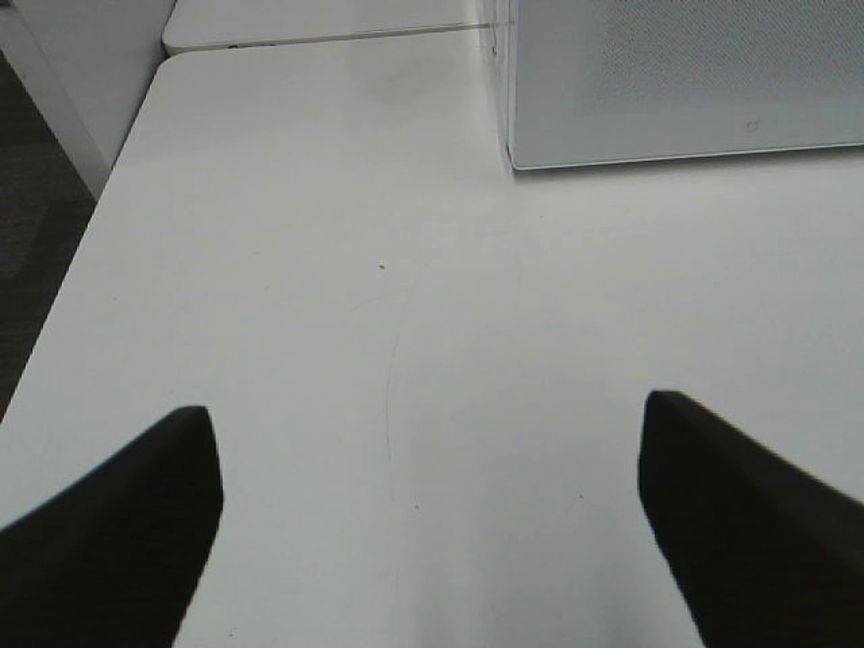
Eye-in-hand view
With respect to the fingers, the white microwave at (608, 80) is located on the right.
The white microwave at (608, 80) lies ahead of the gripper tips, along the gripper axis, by 38.5 cm.
